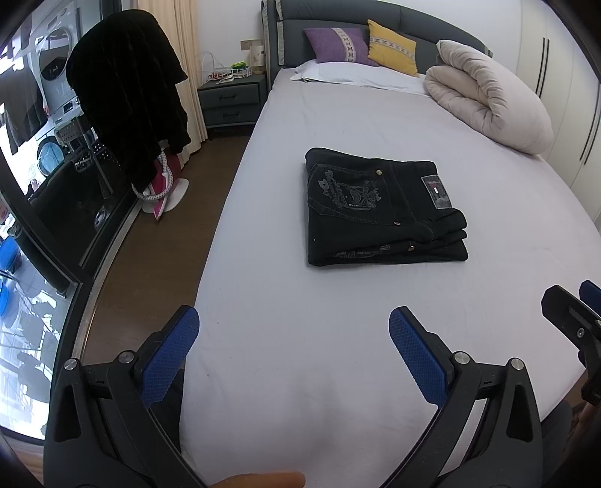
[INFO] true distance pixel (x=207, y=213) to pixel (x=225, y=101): 2.6 feet
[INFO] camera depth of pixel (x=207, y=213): 4.0 feet
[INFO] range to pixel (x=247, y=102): 4.3 feet
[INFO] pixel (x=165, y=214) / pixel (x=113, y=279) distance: 1.6 feet
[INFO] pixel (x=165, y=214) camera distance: 4.0 feet
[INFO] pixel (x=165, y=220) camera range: 3.9 feet
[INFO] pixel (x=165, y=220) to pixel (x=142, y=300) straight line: 1.7 feet
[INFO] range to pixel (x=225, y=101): 4.3 feet
